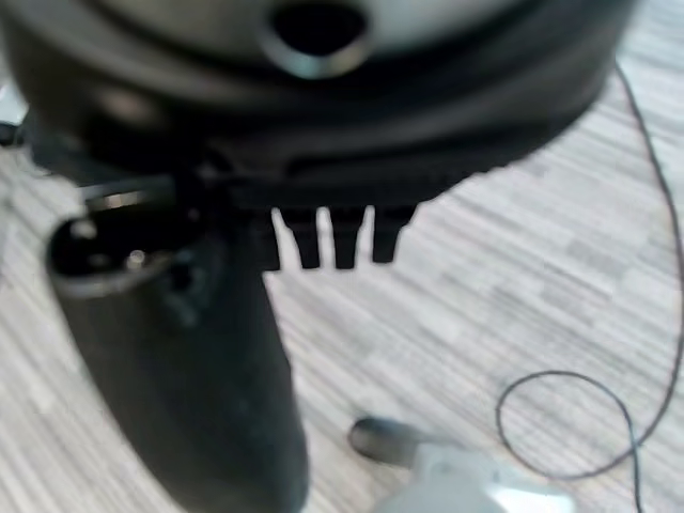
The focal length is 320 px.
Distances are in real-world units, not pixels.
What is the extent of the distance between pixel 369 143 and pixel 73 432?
96.1 centimetres

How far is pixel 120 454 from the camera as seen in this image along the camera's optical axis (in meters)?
0.649

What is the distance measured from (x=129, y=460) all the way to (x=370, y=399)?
499 mm

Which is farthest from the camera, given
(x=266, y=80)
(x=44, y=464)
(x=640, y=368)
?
(x=44, y=464)

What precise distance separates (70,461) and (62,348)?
10.00 inches

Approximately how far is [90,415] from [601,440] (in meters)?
0.980

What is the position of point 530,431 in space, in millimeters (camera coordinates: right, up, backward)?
(312, -272, -534)

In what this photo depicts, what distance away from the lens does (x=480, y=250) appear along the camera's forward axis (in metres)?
0.628

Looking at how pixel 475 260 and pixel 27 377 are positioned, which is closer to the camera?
pixel 475 260

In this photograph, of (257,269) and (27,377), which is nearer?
(257,269)

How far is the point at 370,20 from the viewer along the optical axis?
0.042 m

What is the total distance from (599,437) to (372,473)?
0.370m

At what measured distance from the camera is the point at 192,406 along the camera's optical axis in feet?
0.212

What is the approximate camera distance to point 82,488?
25.99 inches

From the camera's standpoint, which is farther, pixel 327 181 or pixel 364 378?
pixel 364 378

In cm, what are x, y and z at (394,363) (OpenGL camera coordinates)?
(9.8, -18.0, -59.6)

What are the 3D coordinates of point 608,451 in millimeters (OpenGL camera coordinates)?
(422, -293, -507)

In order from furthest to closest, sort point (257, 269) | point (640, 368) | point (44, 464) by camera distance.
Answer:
point (44, 464), point (640, 368), point (257, 269)

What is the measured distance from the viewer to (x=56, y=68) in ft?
0.145

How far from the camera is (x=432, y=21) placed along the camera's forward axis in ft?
0.138

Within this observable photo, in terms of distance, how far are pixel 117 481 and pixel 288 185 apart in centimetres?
84.5

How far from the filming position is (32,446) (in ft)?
2.406

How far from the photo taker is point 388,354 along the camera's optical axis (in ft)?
1.977
